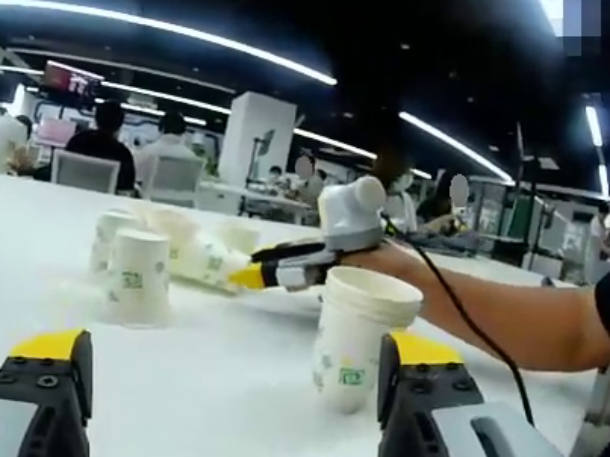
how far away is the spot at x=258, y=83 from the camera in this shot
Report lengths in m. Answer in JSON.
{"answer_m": 5.01}
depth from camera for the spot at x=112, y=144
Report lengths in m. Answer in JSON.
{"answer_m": 1.83}
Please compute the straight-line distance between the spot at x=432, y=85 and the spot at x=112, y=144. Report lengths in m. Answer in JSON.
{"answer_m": 3.74}
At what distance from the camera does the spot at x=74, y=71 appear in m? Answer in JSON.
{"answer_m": 2.15}
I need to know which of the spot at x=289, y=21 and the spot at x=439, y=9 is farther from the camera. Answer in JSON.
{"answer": "spot at x=289, y=21"}
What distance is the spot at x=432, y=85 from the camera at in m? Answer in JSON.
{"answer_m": 3.66}
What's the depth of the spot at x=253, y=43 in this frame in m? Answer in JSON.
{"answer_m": 3.46}
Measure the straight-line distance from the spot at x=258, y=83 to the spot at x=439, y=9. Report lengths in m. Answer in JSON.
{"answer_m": 3.57}
